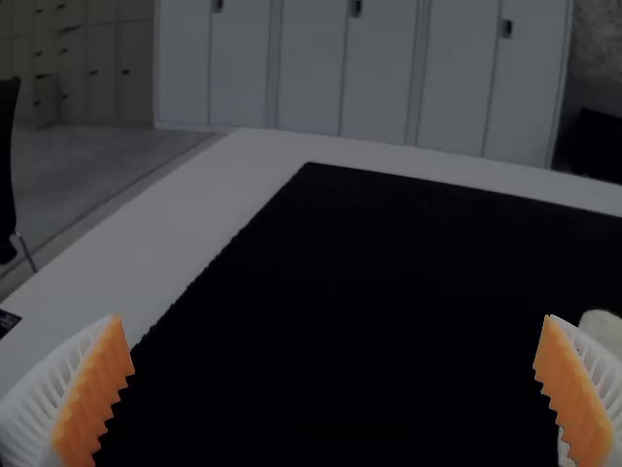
How far do you reckon point (500, 204) is from point (156, 90) (centimetres)? Just the number. 345
Can you tell me which is farther away, point (203, 28) or point (57, 253)? point (203, 28)
Looking at this photo, what's the depth of point (500, 204) (centimetres)? Just the number. 80
Give the 3D distance separating point (123, 111) and point (115, 68). Report lengths in centimetres. Just the number. 36
